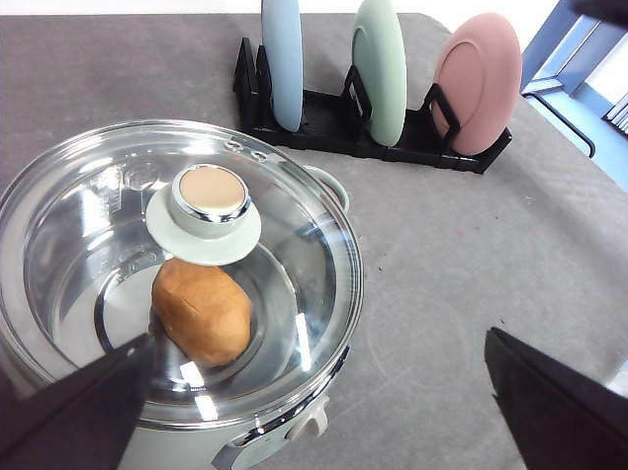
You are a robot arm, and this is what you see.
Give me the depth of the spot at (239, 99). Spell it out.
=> Sixty-four centimetres.
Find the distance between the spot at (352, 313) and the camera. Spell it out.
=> Thirty-three centimetres.
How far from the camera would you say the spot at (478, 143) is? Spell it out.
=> Sixty-six centimetres.
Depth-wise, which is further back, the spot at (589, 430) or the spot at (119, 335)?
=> The spot at (119, 335).
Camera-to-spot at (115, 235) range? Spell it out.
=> Thirty-eight centimetres.
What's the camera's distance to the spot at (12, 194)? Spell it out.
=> Twenty-nine centimetres.
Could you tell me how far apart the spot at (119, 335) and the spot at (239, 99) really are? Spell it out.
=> Thirty-nine centimetres.
